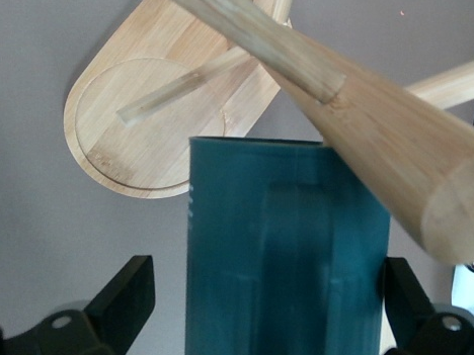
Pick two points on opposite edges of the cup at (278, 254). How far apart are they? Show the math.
Physical size ~ 6.6 cm
Edges: (187, 253), (385, 257)
Size in the image = sqrt((385 - 187)**2 + (257 - 253)**2) = 198 px
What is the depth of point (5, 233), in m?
0.341
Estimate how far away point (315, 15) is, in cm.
34.4
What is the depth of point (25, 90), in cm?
30.3
